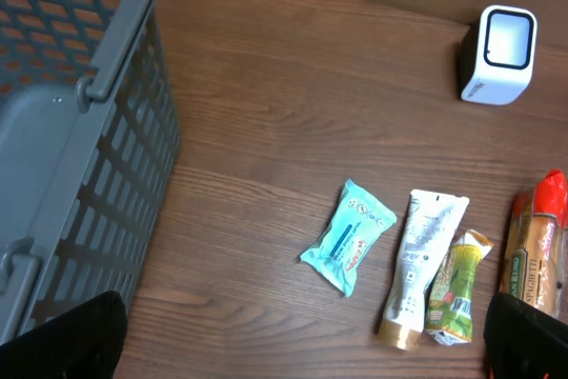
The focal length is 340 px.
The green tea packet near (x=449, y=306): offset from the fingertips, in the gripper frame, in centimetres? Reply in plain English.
Measured from the fingertips in the gripper frame, the green tea packet near (x=449, y=306) lies 17.6 centimetres to the right, 22.7 centimetres down and 22.9 centimetres forward.
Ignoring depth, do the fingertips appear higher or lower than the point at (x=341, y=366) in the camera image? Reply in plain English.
The fingertips are higher in the camera image.
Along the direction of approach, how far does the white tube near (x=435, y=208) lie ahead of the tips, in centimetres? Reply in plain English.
Looking down the gripper's axis, the fingertips are behind the white tube near (x=435, y=208) by 33.4 centimetres.
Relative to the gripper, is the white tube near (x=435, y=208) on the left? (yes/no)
No
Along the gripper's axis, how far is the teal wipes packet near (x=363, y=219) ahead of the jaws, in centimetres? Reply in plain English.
The axial distance from the jaws to the teal wipes packet near (x=363, y=219) is 31.1 centimetres.
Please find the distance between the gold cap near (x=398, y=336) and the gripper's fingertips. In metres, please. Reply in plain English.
Right now, the gold cap near (x=398, y=336) is 0.343 metres from the gripper tips.
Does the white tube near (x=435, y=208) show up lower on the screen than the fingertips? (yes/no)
No.
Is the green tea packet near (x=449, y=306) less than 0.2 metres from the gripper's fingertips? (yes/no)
No
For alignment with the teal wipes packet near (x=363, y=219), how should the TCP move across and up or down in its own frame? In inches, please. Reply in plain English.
To line the gripper up with the teal wipes packet near (x=363, y=219) in its own frame, it should move 3.2 inches to the right and 6.2 inches down.
